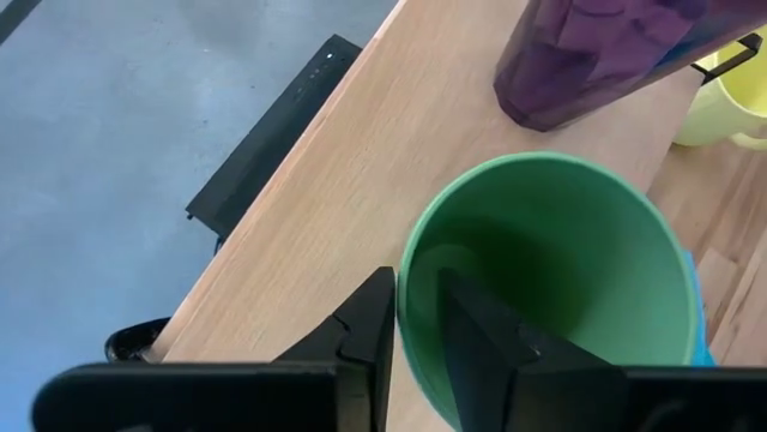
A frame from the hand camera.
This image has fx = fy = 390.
Cutting the photo along a vertical line between the yellow mug at (728, 109) and the green cup at (542, 227), which half, left or right, would the green cup at (542, 227) end up in?
A: left
B: right
A
Scanning the image column by column from left to right, which do you reach first, the yellow mug at (728, 109) or the green cup at (542, 227)?
A: the yellow mug
B: the green cup
B
Suppose a fan blew on the purple tumbler at (592, 48) from the side that faces the centre of the picture. Which way would it get pushed, right or left?
A: left
B: right
B
Compared with the purple tumbler at (592, 48), does the yellow mug at (728, 109) need the focus ring turned more toward infinity?
A: no
B: yes
B
If someone denied that the yellow mug at (728, 109) is farther from the camera than the purple tumbler at (592, 48), would they be right or wrong?
A: wrong
B: right
A
